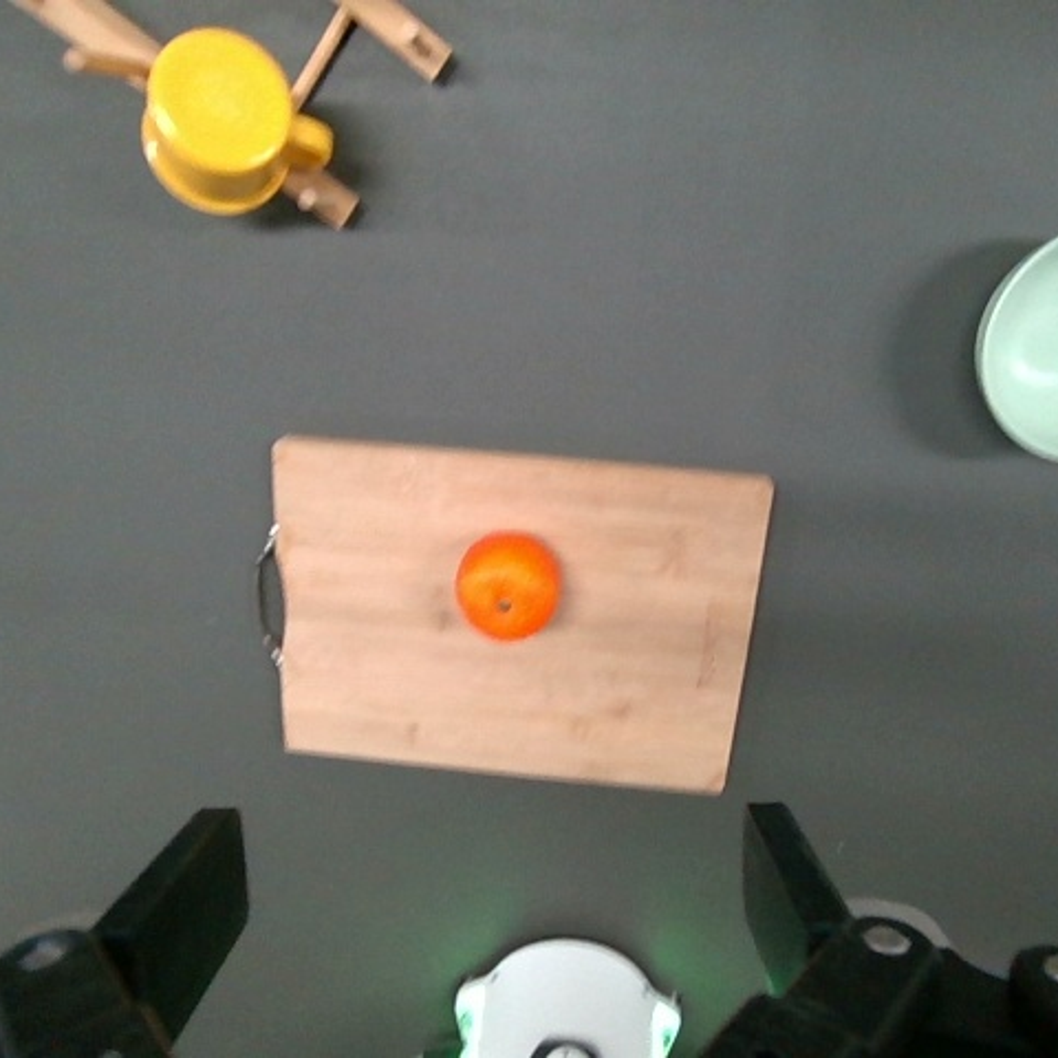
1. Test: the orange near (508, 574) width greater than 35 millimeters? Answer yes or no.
yes
